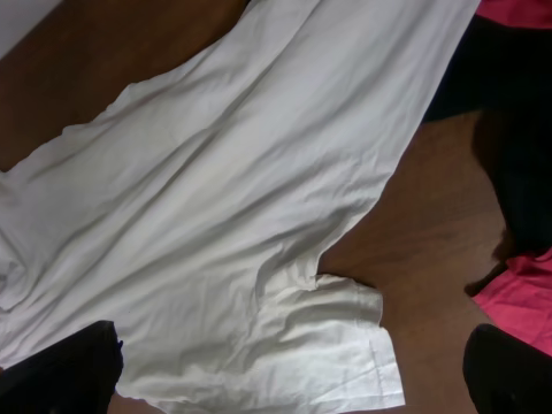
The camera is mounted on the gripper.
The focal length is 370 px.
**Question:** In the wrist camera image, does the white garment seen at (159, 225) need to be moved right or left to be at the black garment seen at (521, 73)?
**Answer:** right

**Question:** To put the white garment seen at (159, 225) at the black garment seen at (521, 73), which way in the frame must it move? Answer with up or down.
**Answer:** up

